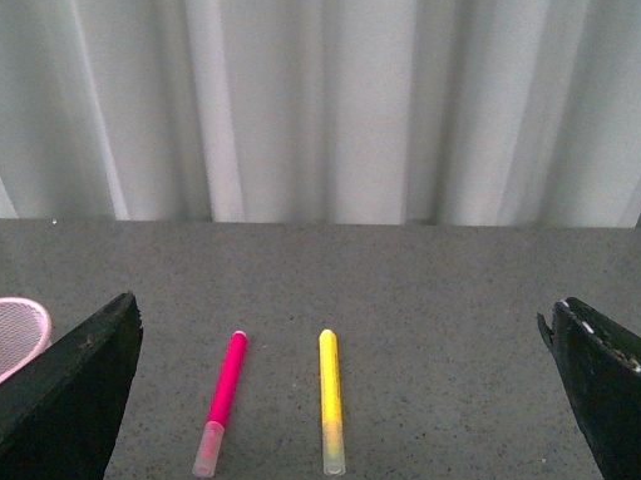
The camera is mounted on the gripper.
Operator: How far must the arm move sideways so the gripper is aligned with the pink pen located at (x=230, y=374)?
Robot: Left 2.6 inches.
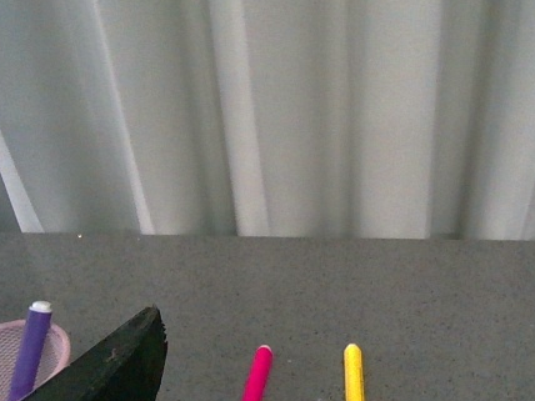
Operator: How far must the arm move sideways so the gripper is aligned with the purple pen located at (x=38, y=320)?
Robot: Left 7.6 inches.
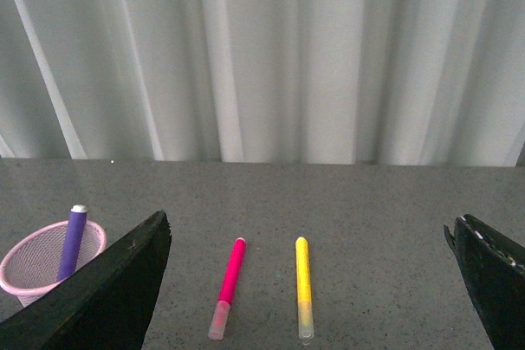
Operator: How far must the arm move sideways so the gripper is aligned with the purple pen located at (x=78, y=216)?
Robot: Left 8.4 inches.
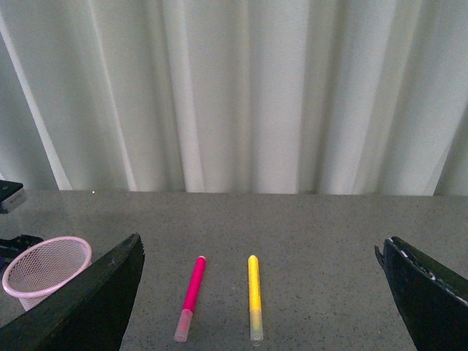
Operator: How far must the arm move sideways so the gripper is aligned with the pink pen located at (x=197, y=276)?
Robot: Left 2.5 inches.
